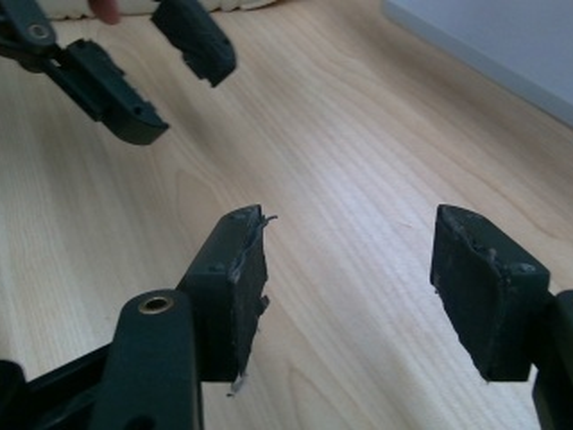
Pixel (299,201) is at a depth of 20.2 cm.
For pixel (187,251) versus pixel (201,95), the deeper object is pixel (201,95).
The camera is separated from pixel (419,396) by 14.7 cm.
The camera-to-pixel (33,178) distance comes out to 25.3 cm.
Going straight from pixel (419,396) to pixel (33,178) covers 25.1 cm.
